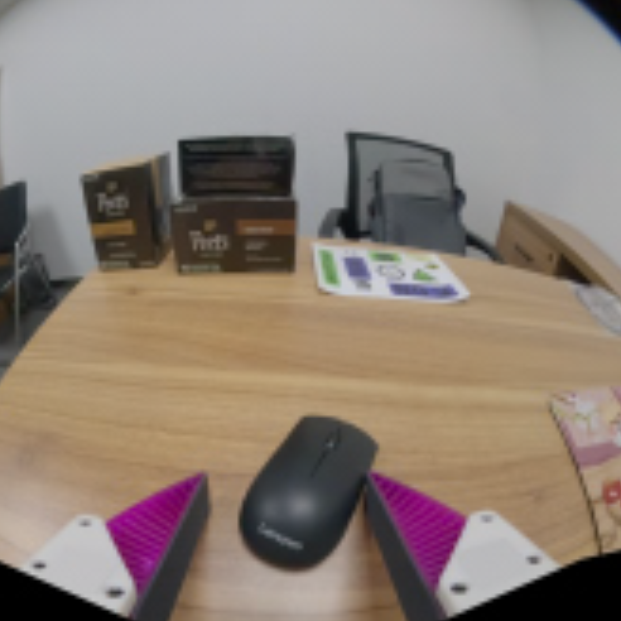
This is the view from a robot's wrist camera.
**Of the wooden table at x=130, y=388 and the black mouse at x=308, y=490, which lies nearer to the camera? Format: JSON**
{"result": "black mouse"}

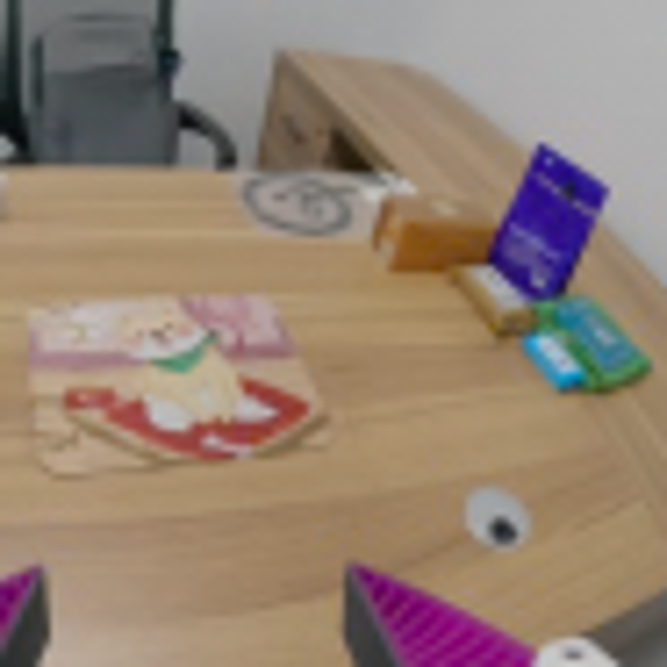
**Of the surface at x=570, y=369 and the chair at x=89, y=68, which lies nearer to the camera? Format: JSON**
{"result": "surface at x=570, y=369"}

